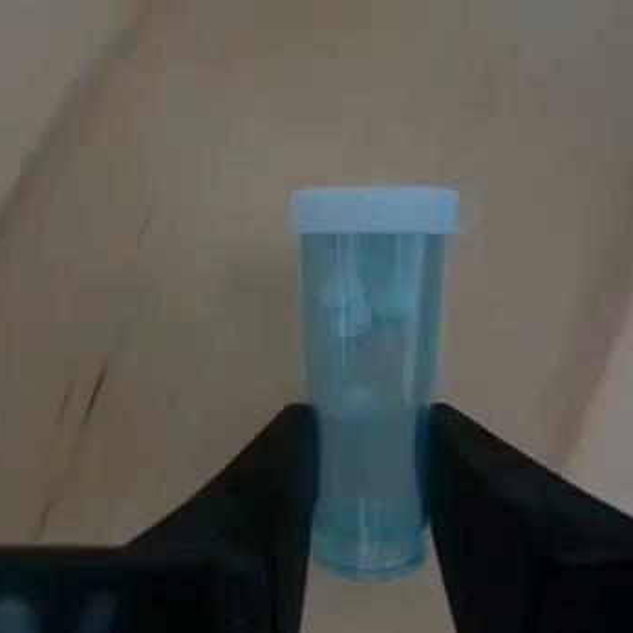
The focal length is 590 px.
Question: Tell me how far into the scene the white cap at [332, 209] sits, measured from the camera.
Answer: roughly 8.8 centimeters

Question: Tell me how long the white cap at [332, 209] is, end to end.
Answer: roughly 2.5 centimeters

